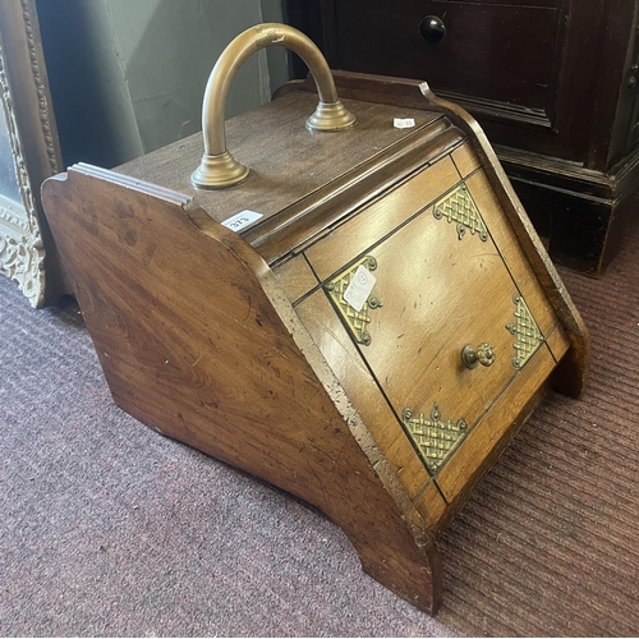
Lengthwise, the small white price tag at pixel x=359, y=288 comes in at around 1.4 in.
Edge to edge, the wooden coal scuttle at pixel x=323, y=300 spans 15.0 in.
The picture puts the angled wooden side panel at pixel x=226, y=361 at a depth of 35.5 in.
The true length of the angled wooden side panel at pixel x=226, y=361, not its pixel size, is 19.6 in.
